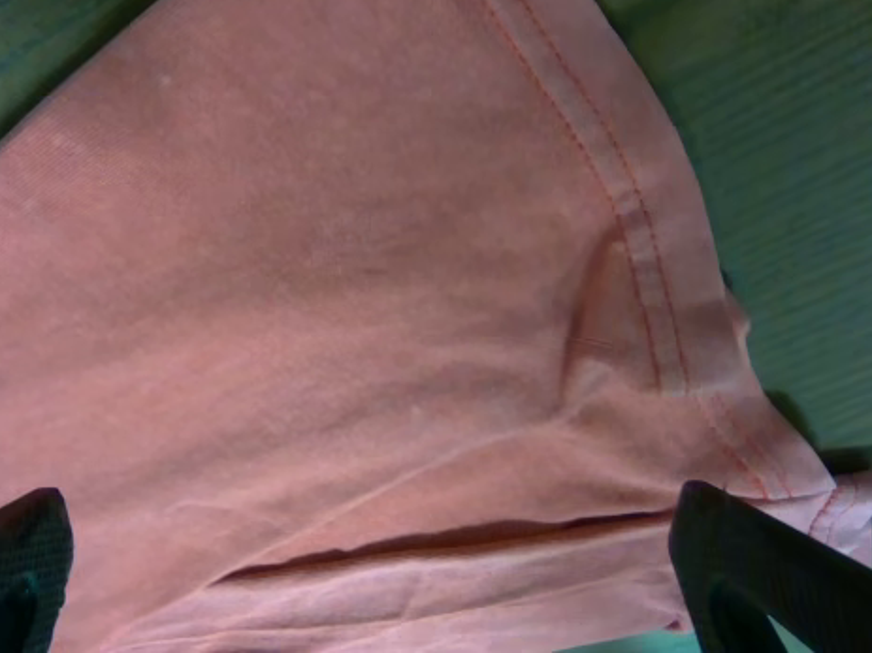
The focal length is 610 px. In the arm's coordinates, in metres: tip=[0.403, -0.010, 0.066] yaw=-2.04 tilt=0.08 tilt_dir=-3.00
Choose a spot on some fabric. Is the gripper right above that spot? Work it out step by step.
Fabric: pixel (306, 305)
Going straight down, the gripper lands at: (353, 304)
Offset right in the image ≈ -0.013 m
Offset up in the image ≈ 0.000 m
Image right, in the arm's axes = (cos(yaw), sin(yaw)) = (cos(-2.04), sin(-2.04)) = (-0.452, -0.892)
Image up, in the arm's axes = (-sin(yaw), cos(yaw)) = (0.892, -0.452)
Move = offset right × image right + offset up × image up = -0.013 × (-0.452, -0.892) + 0.000 × (0.892, -0.452) = (0.006, 0.012) m
Goal = tip + move = (0.403, -0.010) + (0.006, 0.012) = (0.409, 0.002) m
Distance to move = √(0.006² + 0.012²) = 0.013 m
Lined up (within 0.02 m)? 0.013 < 0.02, so yes
